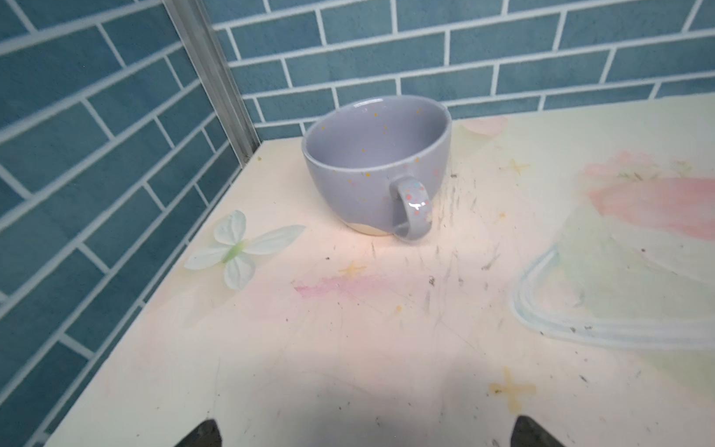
What depth would a depth sensor at the camera report for the lavender mug seen at column 377, row 168? I need it in centimetres. Return JSON. Answer: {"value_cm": 19.8}
Tell me if pixel column 45, row 19 is farther away than pixel column 705, row 103. Return JSON. Answer: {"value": false}
Find the distance between pixel column 81, row 2 and the camera. I need it in centimetres. Return JSON. Answer: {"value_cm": 30.4}
Say which is more distant from the camera: pixel column 512, row 42 or pixel column 129, row 267. Return JSON. Answer: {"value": "pixel column 512, row 42"}
Measure how far pixel column 114, row 69 and pixel column 81, row 2 are from each other. I need it in centimetres. Return JSON. Answer: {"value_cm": 5.0}
What depth does the camera see pixel column 114, row 69 at? I need it in centimetres. Return JSON. Answer: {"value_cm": 32.6}
How much distance separates the camera from pixel column 17, row 410? I need it in centimetres. Return JSON. Answer: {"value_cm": 21.8}
How far is the lavender mug seen at column 377, row 168 located from pixel column 512, row 42? I need it in centimetres. Return JSON. Answer: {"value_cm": 30.6}
